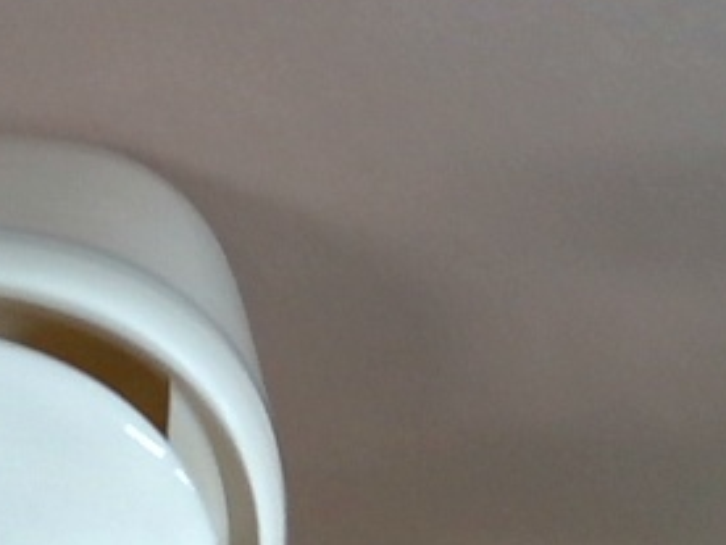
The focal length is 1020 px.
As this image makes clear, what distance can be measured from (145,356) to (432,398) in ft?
0.561

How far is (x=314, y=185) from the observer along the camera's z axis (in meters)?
0.290

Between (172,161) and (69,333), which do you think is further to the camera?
(172,161)

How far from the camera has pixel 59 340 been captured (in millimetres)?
151

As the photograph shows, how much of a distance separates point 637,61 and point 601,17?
0.017 meters

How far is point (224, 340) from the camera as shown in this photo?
0.536 feet

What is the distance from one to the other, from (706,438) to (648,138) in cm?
9.8

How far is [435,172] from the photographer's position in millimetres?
295

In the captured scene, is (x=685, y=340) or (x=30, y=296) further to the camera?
(x=685, y=340)

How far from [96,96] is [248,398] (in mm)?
140

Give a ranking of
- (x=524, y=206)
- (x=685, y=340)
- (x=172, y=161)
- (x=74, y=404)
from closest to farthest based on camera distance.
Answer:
(x=74, y=404) → (x=172, y=161) → (x=524, y=206) → (x=685, y=340)

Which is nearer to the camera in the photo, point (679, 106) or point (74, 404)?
point (74, 404)

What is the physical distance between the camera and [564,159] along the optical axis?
0.300 metres

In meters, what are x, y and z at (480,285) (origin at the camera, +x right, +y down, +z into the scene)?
(0.033, 0.004, 0.307)

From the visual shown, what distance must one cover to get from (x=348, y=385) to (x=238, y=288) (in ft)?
0.159

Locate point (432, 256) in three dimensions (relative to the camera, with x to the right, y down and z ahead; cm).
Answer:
(1.9, -0.4, 30.2)

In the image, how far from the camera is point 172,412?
15.8 centimetres

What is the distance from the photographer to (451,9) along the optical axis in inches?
11.11

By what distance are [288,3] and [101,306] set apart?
145 mm

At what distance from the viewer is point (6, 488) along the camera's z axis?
14.8 cm

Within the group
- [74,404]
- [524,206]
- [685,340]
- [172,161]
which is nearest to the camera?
[74,404]

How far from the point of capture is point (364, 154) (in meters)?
0.290

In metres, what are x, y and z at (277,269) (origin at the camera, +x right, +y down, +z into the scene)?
(-0.025, -0.001, 0.295)
